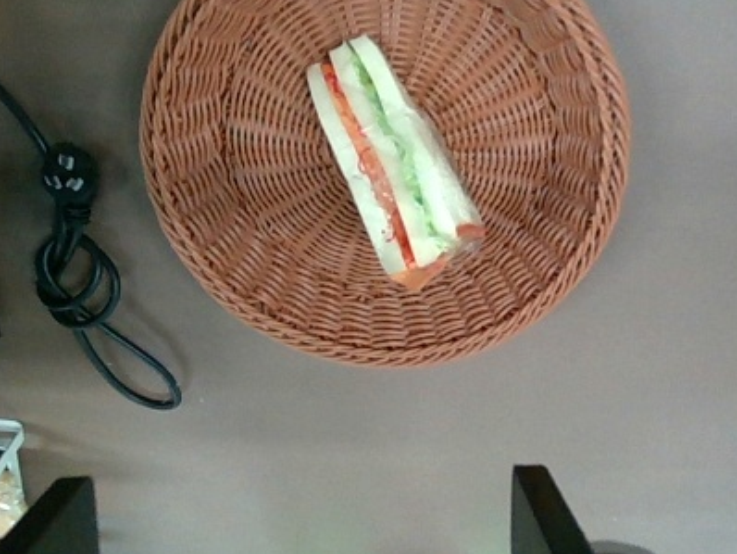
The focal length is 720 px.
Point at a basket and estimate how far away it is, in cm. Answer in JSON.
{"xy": [223, 152], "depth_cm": 48.1}
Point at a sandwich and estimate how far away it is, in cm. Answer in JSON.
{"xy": [391, 160], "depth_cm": 39.5}
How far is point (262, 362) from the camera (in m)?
0.568
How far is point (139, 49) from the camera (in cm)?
46.3
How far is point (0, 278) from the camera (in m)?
0.542
